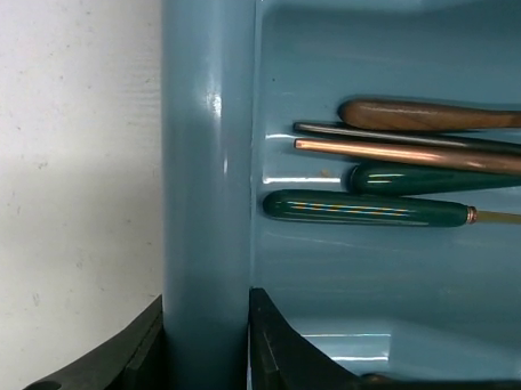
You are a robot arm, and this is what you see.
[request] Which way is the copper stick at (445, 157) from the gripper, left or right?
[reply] Right.
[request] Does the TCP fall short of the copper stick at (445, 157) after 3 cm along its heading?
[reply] Yes.
